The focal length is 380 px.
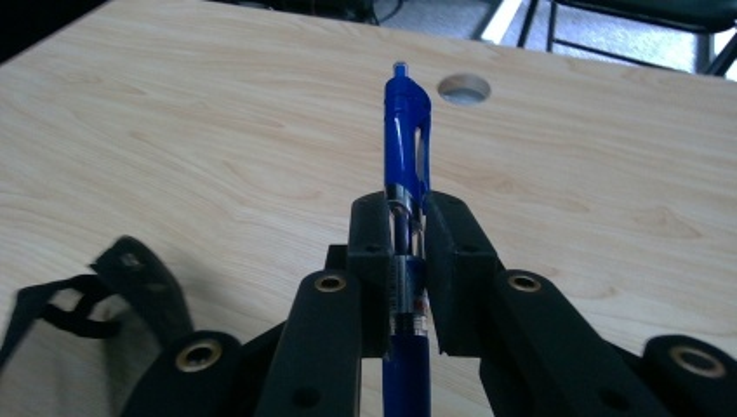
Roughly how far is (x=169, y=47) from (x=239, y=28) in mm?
88

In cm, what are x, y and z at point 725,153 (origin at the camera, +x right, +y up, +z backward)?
(27.2, 4.1, -28.5)

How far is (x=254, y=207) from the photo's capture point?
0.970 ft

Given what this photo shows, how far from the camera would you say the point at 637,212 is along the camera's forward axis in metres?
0.261

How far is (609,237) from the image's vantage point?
9.92 inches

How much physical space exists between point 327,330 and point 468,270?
1.20 inches

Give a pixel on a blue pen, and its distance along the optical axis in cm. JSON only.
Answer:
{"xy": [405, 131], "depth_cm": 11.8}

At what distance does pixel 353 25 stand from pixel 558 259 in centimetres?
35.6

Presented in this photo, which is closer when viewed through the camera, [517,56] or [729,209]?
[729,209]

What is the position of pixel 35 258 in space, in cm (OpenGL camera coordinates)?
(-25.2, -3.8, -28.5)

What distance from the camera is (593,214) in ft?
0.864

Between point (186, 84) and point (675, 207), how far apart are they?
0.457 m

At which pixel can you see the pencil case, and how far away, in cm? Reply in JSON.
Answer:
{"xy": [79, 346], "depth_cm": 23.9}

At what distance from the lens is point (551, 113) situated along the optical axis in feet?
1.078

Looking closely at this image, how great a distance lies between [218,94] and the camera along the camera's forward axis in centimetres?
39.2

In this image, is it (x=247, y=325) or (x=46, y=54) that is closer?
(x=247, y=325)

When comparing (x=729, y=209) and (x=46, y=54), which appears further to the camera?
(x=46, y=54)

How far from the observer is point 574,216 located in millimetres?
264

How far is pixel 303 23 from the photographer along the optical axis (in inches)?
18.38
